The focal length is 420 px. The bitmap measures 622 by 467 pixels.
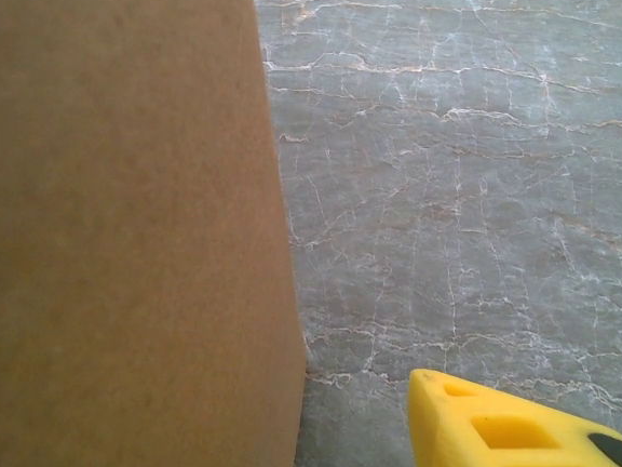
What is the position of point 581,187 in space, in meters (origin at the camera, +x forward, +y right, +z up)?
(0.201, 0.133, 0.023)

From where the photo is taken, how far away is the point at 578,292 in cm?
17.3

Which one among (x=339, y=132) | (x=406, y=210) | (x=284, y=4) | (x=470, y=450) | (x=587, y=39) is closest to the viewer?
(x=470, y=450)

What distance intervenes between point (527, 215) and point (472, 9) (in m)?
0.176

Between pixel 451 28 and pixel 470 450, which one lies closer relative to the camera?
pixel 470 450

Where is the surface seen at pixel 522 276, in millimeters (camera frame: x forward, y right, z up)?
(180, 92, -19)

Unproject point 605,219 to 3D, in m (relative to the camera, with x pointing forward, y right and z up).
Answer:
(0.190, 0.137, 0.006)

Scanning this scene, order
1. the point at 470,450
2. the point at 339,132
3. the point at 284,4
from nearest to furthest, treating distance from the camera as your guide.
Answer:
1. the point at 470,450
2. the point at 339,132
3. the point at 284,4

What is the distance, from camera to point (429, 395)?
7.7cm

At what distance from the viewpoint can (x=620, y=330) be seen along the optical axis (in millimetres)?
163

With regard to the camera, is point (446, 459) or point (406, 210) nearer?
point (446, 459)

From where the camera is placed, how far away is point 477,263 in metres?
0.185

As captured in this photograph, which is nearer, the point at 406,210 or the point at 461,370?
the point at 461,370

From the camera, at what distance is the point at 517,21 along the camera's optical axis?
27.6cm

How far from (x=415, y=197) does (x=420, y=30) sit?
141 mm

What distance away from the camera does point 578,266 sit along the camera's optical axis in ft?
0.589

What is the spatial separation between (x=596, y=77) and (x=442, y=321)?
0.612 feet

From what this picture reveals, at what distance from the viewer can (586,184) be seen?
0.662 ft

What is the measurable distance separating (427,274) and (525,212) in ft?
0.194

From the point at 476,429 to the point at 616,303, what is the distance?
14.0cm

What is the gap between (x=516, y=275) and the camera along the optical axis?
0.180 meters

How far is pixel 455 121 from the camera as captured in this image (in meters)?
0.232

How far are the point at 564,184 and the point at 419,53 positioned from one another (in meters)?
0.124
